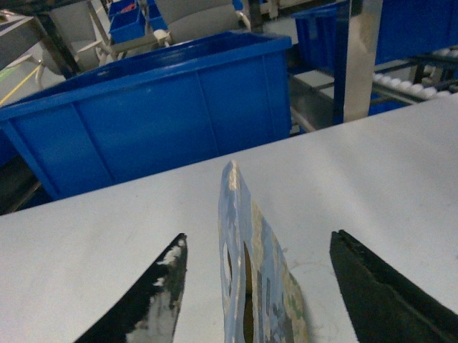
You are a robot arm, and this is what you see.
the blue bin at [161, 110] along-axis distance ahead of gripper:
36.3cm
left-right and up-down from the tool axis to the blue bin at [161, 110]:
left by 12.6cm, down by 6.6cm
